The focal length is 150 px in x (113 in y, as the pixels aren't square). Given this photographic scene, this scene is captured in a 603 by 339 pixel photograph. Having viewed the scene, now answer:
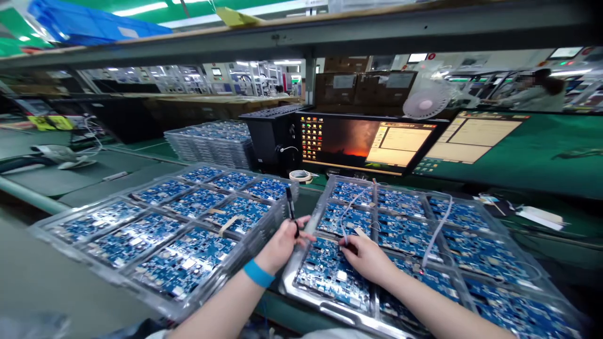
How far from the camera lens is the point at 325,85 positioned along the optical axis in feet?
2.601

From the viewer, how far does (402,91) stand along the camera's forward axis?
734 millimetres

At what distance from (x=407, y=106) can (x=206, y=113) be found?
1347 millimetres

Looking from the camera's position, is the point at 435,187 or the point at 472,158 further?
the point at 435,187

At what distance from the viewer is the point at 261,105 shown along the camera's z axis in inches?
43.41

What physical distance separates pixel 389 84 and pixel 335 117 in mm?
484

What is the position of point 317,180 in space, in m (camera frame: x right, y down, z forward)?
(0.045, 0.069, 0.703)

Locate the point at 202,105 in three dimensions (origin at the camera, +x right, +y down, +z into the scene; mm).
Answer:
(-807, -653, 1150)

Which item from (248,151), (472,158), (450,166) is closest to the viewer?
(472,158)

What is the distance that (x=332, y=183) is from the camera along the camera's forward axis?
563 millimetres

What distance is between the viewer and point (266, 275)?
0.243 m

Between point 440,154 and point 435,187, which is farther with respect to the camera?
point 435,187

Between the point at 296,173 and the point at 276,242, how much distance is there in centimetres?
46.8

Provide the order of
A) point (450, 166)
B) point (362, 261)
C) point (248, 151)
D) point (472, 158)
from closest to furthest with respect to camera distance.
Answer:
1. point (362, 261)
2. point (472, 158)
3. point (450, 166)
4. point (248, 151)

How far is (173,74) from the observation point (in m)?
4.245

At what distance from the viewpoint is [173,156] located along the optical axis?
0.933m

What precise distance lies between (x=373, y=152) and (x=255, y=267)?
542 millimetres

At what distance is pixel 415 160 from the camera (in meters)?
0.543

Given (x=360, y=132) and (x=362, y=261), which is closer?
(x=362, y=261)

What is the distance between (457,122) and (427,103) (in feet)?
0.399

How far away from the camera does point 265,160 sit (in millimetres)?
661

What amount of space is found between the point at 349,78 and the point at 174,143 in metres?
1.009

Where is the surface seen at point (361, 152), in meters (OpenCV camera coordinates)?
(0.205, -0.084, 0.567)
